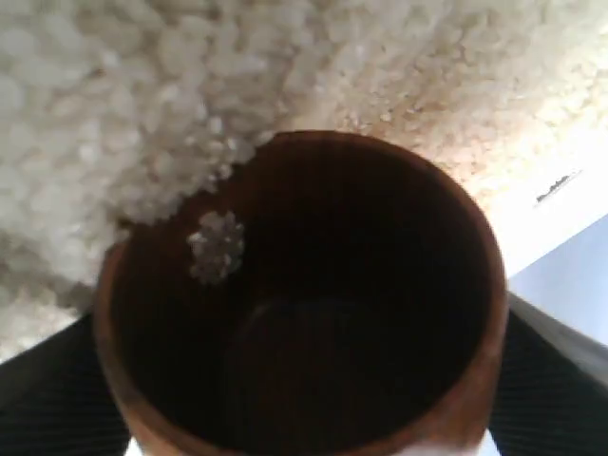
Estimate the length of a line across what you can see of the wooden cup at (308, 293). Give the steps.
Physical span ≈ 7.4 cm
Edge pixels: (96, 293), (505, 293)
Apparent span = 505 - 96 = 409 px
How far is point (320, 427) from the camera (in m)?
0.12
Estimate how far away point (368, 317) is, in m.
0.13
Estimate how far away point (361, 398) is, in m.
0.12
